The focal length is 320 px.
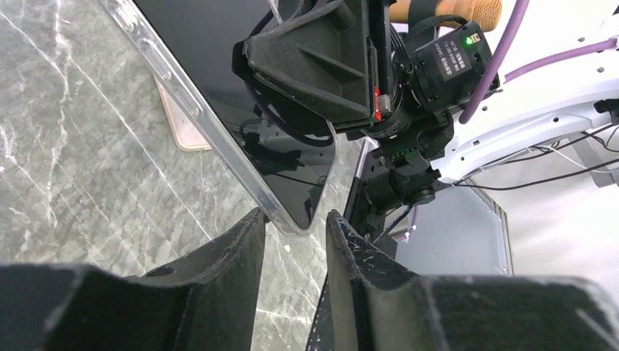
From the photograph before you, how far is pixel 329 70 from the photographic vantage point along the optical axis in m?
0.168

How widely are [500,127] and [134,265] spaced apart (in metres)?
0.441

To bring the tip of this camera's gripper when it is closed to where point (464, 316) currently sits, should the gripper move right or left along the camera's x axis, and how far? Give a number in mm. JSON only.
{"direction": "right", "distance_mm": 22}

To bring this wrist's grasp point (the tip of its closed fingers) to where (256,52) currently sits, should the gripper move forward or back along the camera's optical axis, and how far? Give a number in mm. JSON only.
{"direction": "back", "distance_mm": 27}

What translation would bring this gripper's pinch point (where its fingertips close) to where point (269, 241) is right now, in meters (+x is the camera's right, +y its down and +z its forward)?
(-0.045, 0.067, 0.268)

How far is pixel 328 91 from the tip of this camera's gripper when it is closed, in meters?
0.067

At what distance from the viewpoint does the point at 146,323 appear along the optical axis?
0.158ft

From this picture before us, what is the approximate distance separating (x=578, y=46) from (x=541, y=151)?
48.8 centimetres

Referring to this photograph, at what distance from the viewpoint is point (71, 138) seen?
1.056 ft

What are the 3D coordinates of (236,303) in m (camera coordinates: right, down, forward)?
(-0.021, 0.036, 0.091)

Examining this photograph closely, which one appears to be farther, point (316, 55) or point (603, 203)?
point (603, 203)

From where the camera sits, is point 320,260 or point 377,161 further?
point 377,161

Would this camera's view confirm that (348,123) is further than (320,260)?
No

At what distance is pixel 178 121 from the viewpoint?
0.400 meters

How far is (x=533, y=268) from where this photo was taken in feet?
4.466

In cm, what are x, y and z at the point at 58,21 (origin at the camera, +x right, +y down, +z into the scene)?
(-29.0, -18.0, 36.1)

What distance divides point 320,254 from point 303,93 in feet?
1.145

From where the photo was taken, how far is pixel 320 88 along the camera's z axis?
0.160 m

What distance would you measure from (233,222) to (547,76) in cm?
38.3

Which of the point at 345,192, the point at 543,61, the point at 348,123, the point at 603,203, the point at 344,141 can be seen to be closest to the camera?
the point at 348,123

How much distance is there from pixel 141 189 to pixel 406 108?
0.943 feet

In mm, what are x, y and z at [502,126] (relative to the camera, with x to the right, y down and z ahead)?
(233, -62, 376)

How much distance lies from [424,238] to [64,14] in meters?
0.668

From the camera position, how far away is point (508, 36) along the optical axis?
201 mm

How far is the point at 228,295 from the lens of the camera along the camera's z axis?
82 mm

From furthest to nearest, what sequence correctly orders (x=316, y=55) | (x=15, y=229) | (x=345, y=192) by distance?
1. (x=345, y=192)
2. (x=15, y=229)
3. (x=316, y=55)

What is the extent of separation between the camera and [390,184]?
523mm
